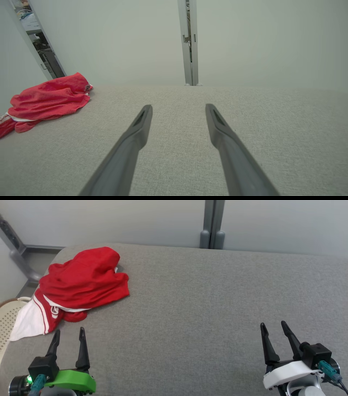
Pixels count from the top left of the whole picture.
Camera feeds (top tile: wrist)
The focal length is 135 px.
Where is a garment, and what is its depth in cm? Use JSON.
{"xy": [49, 100], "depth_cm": 37.4}
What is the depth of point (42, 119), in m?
0.379
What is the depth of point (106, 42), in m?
0.801
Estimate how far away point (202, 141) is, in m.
0.251
